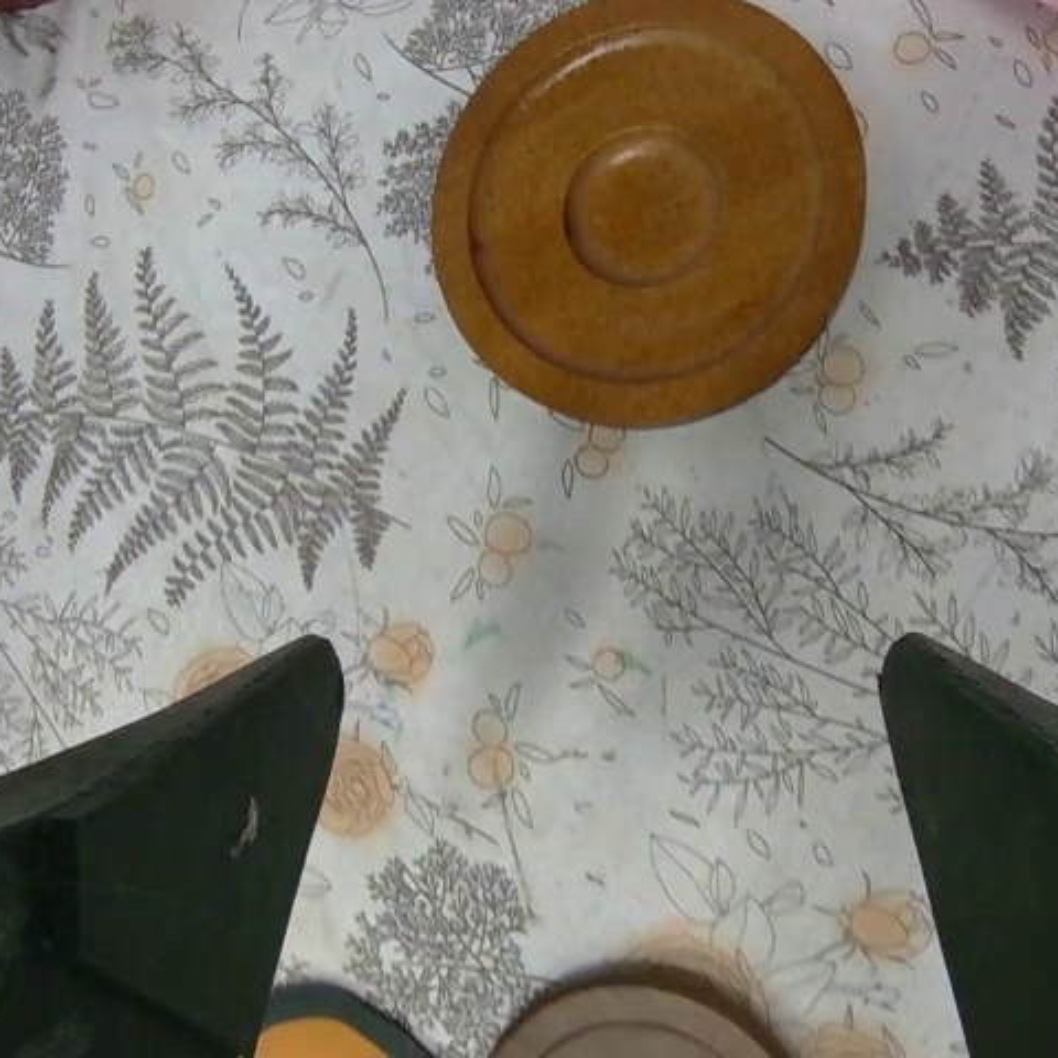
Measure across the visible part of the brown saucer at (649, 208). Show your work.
Physical span ≈ 10.7 cm
Edges: (435, 213), (862, 213)
Span in pixels = 862 - 435 = 427 px
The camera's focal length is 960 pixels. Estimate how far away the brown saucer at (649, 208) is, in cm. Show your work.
Depth = focal length · physical span / span in pixels = 960 · 10.7 / 427 = 24.1 cm
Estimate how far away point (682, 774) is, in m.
0.238
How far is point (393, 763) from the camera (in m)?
0.257
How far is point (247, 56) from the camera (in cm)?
27.5
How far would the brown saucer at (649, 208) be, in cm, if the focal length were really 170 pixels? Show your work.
Depth = focal length · physical span / span in pixels = 170 · 10.7 / 427 = 4.3 cm
